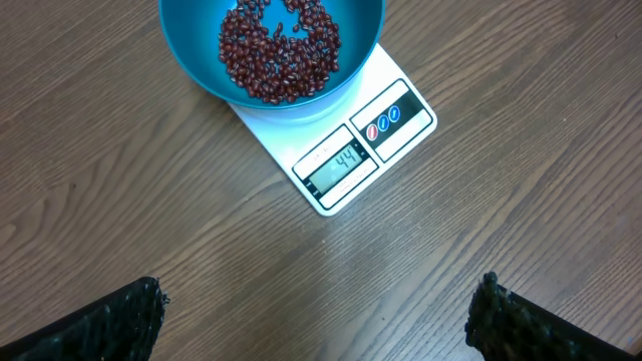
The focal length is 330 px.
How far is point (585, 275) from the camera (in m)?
0.333
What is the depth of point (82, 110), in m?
0.330
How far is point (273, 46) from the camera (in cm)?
29.6
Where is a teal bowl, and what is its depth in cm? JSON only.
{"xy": [191, 16], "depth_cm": 26.6}
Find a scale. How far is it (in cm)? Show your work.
Pixel: (337, 139)
Endpoints: (278, 162), (397, 65)
Apparent size = √((397 - 278)² + (162 - 65)²) = 154 px
True size ≈ 15.1 cm
Depth = focal length × true size / apparent size = 330 × 15.1 / 154 = 32.4 cm
